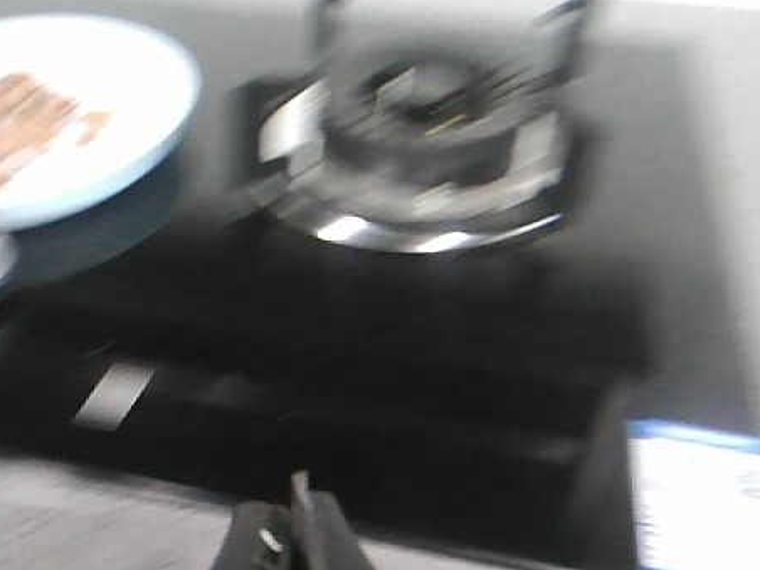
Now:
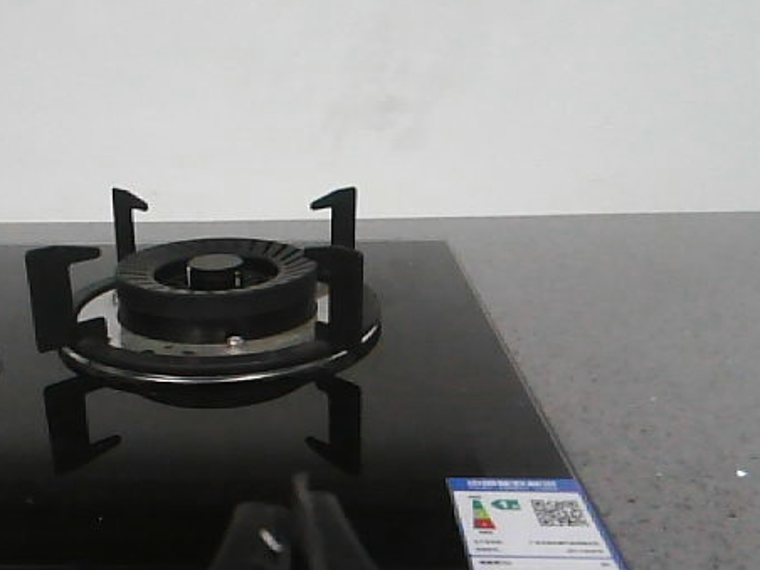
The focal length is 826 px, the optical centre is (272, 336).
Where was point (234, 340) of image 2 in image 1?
[433, 190]
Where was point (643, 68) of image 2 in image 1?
out of view
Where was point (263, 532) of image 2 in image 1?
on the gripper
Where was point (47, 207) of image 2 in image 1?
out of view
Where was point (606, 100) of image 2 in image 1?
out of view
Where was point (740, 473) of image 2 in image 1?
out of view
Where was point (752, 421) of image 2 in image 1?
out of view
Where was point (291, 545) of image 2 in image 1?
on the gripper
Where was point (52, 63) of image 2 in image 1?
out of view
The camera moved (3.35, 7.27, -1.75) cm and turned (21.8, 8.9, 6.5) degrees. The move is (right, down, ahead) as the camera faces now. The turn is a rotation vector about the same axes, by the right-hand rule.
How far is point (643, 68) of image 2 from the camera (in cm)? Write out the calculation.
Match in image 1: out of view, so can't triangulate
Depth by eye: about 66.8 cm
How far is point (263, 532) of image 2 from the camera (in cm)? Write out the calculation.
Match in image 1: it moves with the camera, so can't triangulate
Depth by eye: about 10.1 cm
